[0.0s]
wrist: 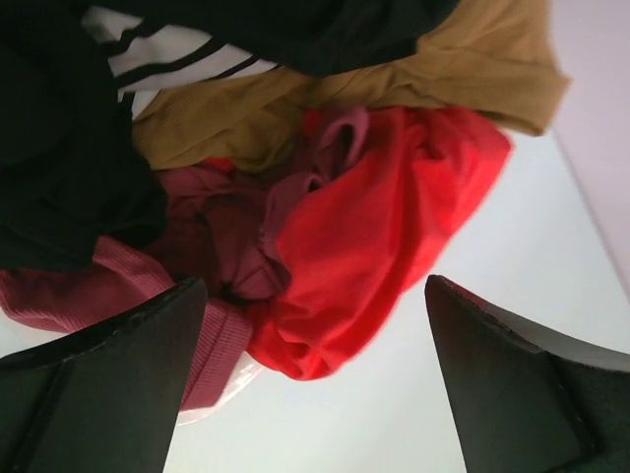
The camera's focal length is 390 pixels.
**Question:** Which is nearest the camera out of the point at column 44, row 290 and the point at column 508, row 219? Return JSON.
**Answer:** {"estimate": "point at column 44, row 290"}

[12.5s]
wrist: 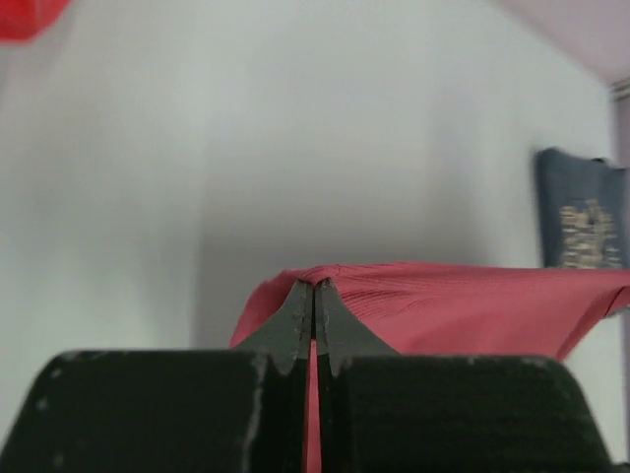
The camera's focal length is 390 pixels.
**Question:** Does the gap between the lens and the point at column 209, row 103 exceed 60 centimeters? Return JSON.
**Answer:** {"estimate": false}

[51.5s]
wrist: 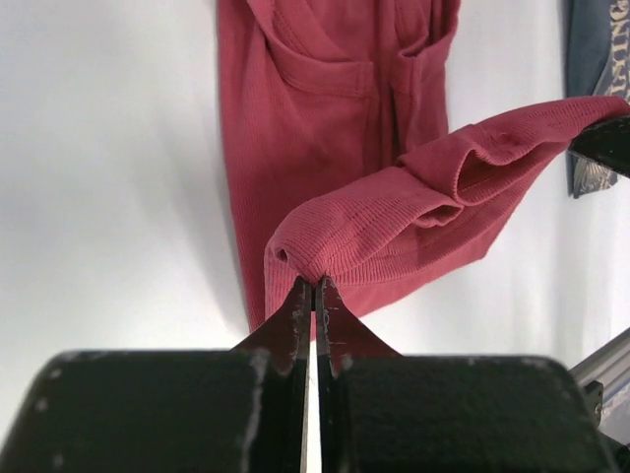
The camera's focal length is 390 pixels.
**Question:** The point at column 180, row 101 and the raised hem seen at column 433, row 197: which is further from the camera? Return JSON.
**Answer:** {"estimate": "point at column 180, row 101"}

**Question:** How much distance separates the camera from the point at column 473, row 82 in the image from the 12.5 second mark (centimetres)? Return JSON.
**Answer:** {"estimate_cm": 56.9}

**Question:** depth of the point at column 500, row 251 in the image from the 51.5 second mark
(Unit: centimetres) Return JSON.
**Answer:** {"estimate_cm": 35.5}

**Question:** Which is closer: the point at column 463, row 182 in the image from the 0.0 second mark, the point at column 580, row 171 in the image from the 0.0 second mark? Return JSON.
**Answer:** {"estimate": "point at column 463, row 182 in the image from the 0.0 second mark"}

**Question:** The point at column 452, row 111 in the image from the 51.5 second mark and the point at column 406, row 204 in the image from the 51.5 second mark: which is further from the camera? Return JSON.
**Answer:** {"estimate": "point at column 452, row 111 in the image from the 51.5 second mark"}

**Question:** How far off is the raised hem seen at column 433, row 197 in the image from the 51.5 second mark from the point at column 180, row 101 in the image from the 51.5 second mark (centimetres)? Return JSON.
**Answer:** {"estimate_cm": 13.2}

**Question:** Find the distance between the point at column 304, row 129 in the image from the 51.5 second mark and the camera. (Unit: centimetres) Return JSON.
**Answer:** {"estimate_cm": 22.5}

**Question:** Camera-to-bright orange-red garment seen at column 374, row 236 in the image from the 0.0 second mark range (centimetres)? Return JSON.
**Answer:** {"estimate_cm": 19.8}

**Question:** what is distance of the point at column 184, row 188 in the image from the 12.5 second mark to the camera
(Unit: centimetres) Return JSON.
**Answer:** {"estimate_cm": 33.7}

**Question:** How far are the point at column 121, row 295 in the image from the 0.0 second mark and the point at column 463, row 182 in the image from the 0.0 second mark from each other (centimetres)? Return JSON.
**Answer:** {"estimate_cm": 19.6}

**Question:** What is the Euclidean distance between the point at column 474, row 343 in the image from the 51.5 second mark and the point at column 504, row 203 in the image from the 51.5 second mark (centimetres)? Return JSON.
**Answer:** {"estimate_cm": 21.2}

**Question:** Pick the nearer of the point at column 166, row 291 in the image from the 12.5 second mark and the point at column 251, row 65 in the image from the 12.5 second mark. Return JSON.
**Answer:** {"estimate": "point at column 166, row 291 in the image from the 12.5 second mark"}

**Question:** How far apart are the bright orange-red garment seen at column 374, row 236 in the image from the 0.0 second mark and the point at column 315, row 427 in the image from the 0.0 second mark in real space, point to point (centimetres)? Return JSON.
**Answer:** {"estimate_cm": 24.5}

